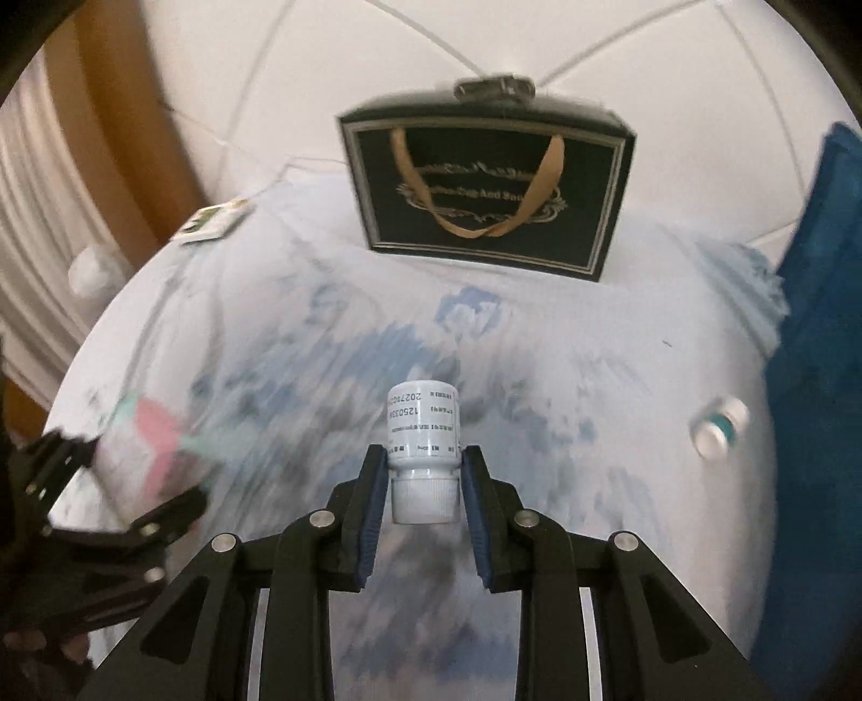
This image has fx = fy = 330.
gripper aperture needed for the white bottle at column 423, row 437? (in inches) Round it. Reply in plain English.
Approximately 1 inch.
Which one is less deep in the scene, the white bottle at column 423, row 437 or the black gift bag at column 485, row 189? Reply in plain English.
The white bottle is nearer.
